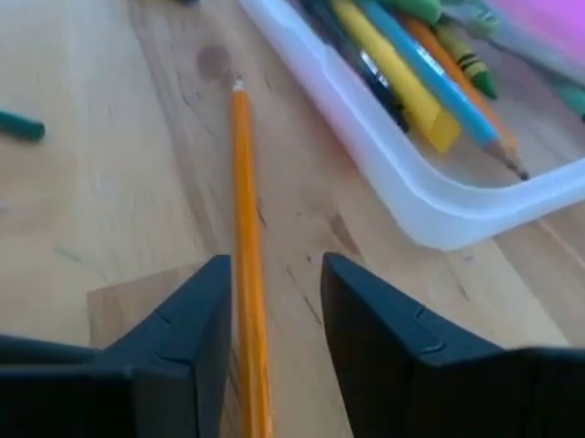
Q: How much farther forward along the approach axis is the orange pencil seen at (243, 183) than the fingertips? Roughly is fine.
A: 5 cm ahead.
